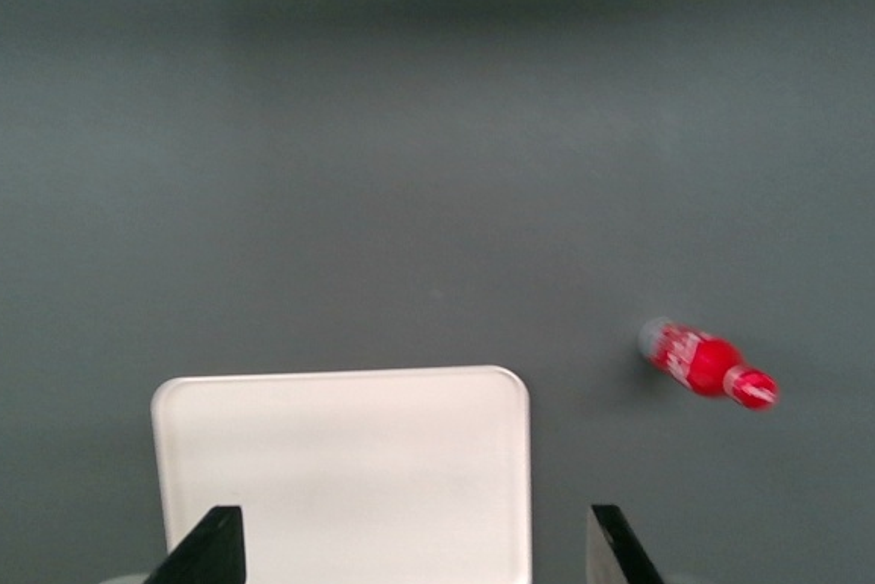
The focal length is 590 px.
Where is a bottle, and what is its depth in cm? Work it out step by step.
Pixel: (698, 358)
Edge pixels: (697, 393), (719, 339)
Size in pixels = sqrt((719 - 697)^2 + (393 - 339)^2) = 58 px
Physical size: about 4.9 cm
Distance from the camera = focal length * physical size / size in pixels = 590 * 4.9 / 58 = 49.8 cm
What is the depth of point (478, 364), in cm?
59.9
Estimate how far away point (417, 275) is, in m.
0.587
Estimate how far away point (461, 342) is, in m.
0.596
